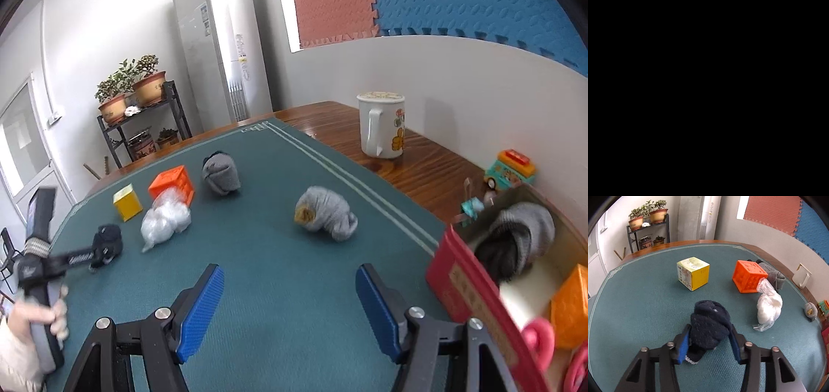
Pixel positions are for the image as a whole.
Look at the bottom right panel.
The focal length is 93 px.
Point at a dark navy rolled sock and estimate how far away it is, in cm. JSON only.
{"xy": [710, 324], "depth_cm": 9.3}
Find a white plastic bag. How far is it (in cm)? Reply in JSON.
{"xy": [768, 307], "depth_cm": 12.4}
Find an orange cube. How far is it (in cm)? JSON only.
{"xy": [749, 276], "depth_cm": 15.4}
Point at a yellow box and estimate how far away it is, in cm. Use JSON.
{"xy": [693, 273], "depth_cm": 14.8}
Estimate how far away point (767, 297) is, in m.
0.131
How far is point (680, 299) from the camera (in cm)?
16.0
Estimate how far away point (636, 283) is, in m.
0.180
